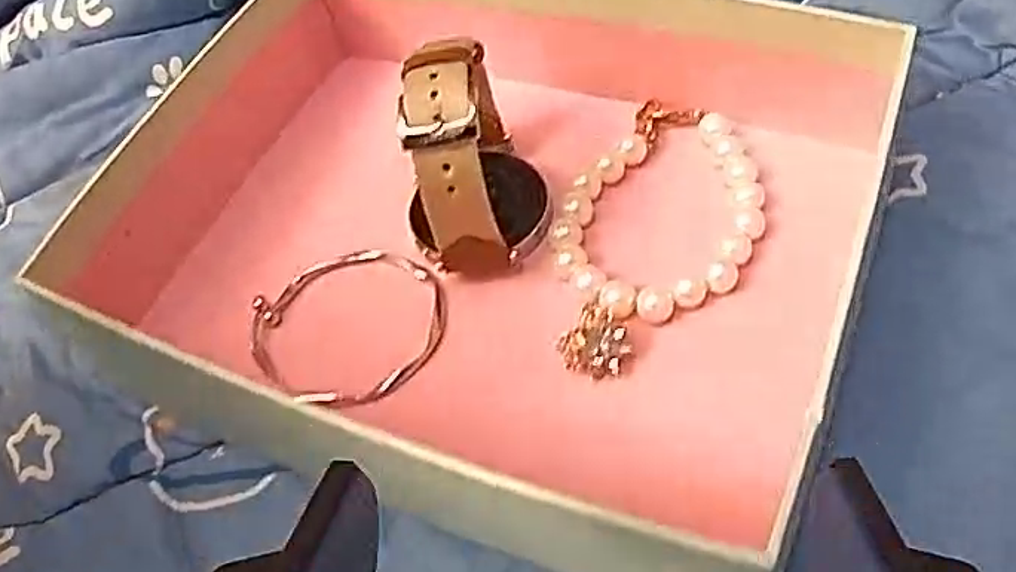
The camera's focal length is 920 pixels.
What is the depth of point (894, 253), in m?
0.24
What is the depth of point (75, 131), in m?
0.30
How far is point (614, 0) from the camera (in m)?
0.26
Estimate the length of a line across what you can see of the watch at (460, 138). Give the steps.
Actual span ≈ 6.4 cm
Edges: (433, 42), (499, 273)
Apparent span = √((499 - 433)² + (273 - 42)²) = 240 px
